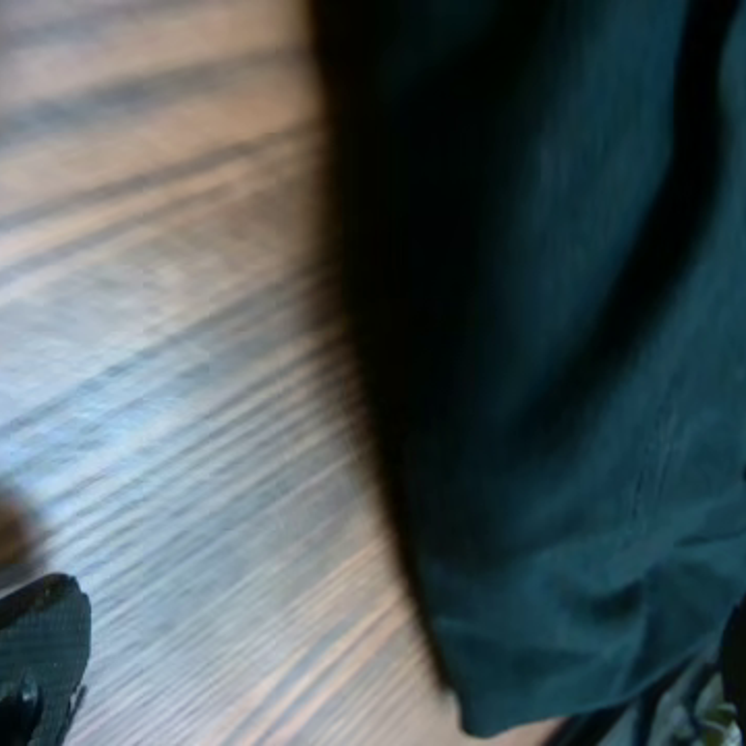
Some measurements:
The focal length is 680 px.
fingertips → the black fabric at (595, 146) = 69mm.
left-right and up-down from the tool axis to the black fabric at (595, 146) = Right 25mm / up 60mm.
